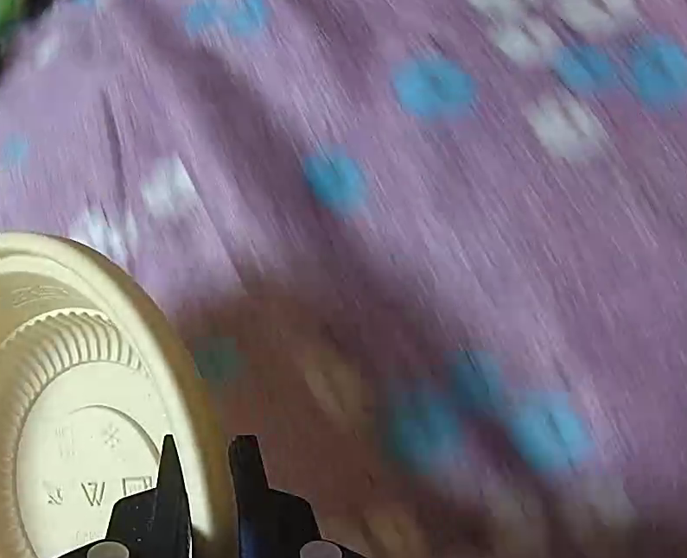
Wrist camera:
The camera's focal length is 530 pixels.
depth order pixel 107,28 vs pixel 365,353 - farther = Pixel 107,28.
direct distance pixel 205,12–pixel 446,187 = 5.5 in.
pixel 513,135 depth (from camera) = 6.2 in.
pixel 637,326 depth (from camera) = 5.2 in.
farther from viewpoint pixel 352,20 vs pixel 205,12 = Pixel 205,12.
sensor-to-pixel 446,187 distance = 6.4 in.
